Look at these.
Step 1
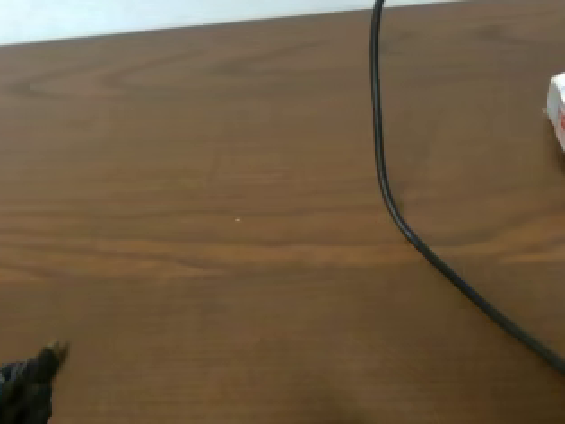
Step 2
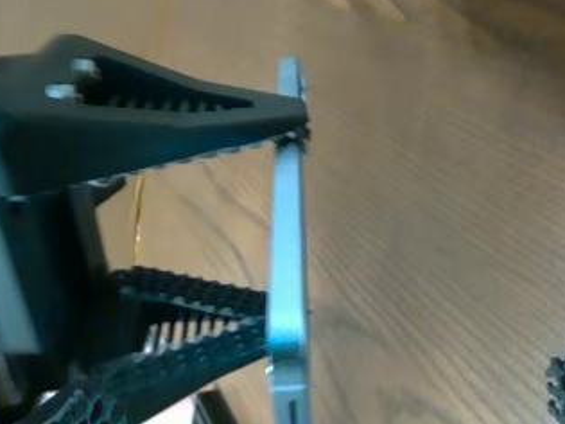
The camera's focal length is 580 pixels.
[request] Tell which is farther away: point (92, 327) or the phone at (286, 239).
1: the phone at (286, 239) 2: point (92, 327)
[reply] 2
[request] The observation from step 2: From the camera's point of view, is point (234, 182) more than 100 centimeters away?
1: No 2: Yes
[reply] 1
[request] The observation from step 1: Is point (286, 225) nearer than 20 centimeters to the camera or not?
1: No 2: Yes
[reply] 1
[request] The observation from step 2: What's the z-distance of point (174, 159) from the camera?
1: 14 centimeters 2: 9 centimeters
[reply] 1
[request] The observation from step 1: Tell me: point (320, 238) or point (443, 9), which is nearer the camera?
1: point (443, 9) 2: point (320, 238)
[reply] 2
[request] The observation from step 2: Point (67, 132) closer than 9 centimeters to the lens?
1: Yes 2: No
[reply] 2
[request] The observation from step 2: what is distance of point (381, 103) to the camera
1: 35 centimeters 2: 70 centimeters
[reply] 1
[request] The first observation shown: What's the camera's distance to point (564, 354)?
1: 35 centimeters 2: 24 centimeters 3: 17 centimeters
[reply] 2
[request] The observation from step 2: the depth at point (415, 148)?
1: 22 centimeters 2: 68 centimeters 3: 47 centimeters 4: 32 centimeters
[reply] 4
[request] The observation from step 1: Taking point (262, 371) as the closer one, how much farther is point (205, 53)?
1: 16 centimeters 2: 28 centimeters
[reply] 2
